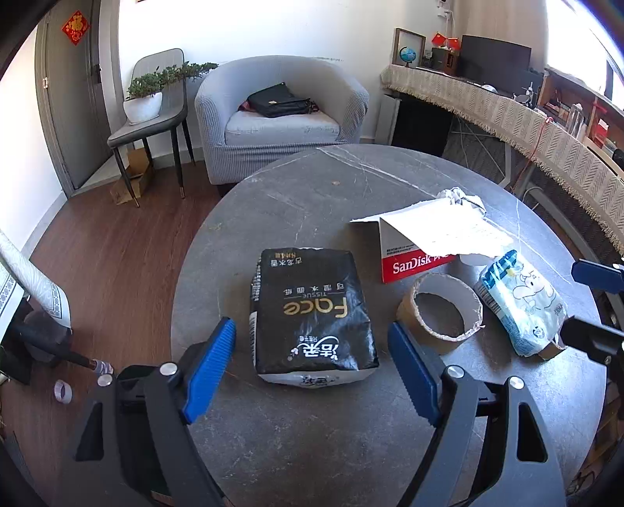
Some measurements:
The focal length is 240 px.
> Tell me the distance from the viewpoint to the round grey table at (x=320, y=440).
About 0.087 m from the camera.
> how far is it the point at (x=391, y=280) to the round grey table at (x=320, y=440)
Best guess: 0.108 m.
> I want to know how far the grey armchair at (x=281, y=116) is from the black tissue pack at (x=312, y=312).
Estimated: 1.068 m.
